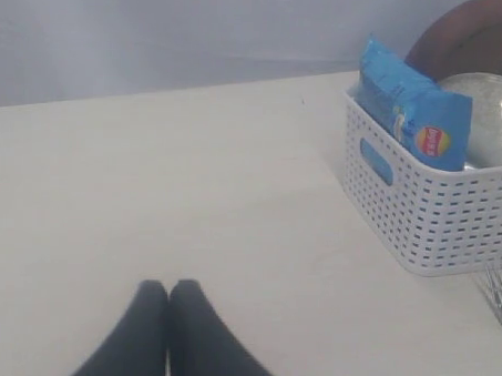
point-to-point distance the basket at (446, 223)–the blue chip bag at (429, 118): 70 mm
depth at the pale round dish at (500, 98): 344 mm
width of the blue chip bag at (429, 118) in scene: 39 mm
